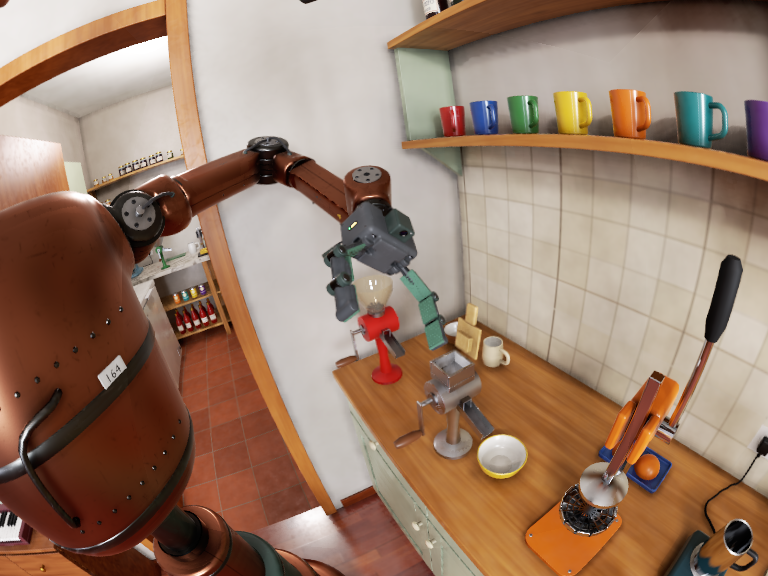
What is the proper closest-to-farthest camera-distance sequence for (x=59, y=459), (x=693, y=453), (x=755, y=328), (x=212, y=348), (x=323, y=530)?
(x=59, y=459)
(x=755, y=328)
(x=693, y=453)
(x=323, y=530)
(x=212, y=348)

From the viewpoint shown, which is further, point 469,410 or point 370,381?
point 370,381

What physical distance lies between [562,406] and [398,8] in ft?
4.368

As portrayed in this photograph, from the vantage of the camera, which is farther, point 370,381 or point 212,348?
point 212,348

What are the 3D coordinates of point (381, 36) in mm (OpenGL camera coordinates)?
(-8, 788, -840)

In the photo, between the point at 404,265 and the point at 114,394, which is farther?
the point at 404,265

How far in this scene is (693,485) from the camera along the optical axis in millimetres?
445

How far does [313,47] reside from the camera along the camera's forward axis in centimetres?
76.9

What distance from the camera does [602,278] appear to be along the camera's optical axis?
731mm

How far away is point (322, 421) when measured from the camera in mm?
1208

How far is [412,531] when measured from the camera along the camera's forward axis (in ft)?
3.481

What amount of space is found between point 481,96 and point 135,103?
362.2cm

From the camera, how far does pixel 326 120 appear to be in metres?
0.869

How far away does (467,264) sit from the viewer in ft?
4.082

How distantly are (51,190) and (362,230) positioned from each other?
5.698ft

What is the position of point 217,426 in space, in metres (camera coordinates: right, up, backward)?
(-1.196, -0.995, -2.052)

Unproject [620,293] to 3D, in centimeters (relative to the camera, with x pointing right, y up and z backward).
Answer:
(59.1, -1.4, -69.0)

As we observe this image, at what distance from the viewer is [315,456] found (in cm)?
125.2

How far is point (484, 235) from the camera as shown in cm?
110.5

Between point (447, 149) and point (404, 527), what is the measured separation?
59.27 inches

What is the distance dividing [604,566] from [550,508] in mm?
191

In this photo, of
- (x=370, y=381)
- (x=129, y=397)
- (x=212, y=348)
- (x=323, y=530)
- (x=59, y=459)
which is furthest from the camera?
(x=212, y=348)

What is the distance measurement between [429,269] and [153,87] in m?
3.499
